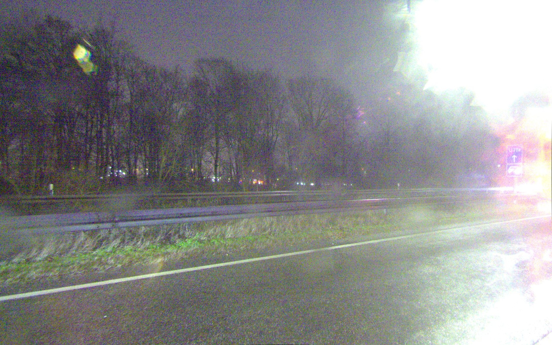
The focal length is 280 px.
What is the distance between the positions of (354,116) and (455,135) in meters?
32.1

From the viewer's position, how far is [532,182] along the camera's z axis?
9.56 m

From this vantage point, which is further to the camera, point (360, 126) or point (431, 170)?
point (360, 126)

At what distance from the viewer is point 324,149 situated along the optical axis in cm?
2529

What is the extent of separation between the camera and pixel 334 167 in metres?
43.1

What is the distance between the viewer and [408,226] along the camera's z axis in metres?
7.84

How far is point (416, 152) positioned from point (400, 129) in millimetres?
5531

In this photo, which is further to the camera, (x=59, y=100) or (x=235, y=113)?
(x=59, y=100)

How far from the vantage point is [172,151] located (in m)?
18.7

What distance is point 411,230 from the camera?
749 cm

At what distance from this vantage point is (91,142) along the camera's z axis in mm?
24287

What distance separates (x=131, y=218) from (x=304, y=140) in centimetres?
1987

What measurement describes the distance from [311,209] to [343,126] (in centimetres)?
3979

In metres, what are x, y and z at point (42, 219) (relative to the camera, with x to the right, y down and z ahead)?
(-3.84, 0.70, 4.62)

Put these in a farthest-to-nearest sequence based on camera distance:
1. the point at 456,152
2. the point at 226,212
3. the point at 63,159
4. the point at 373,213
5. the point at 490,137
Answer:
the point at 456,152 → the point at 63,159 → the point at 490,137 → the point at 373,213 → the point at 226,212

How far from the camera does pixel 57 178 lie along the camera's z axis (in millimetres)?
15605

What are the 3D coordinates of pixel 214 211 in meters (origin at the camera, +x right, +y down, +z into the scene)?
(-1.39, 0.77, 6.15)

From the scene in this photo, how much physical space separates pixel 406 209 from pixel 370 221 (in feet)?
8.19

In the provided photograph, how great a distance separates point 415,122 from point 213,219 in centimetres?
6448

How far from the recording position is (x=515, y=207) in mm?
12840

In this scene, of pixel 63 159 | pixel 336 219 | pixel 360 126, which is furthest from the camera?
pixel 360 126

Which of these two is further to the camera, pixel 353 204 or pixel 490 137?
pixel 490 137

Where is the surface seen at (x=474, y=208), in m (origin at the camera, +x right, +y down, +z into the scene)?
(8.09, 1.32, 11.64)
